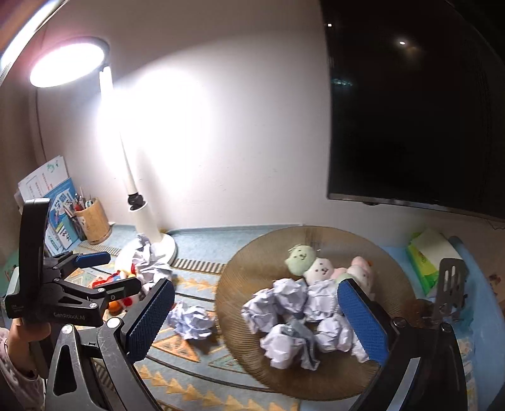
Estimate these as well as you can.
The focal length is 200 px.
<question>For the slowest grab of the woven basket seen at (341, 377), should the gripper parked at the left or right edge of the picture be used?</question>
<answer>left</answer>
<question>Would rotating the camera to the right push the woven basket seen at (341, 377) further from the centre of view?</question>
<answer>no</answer>
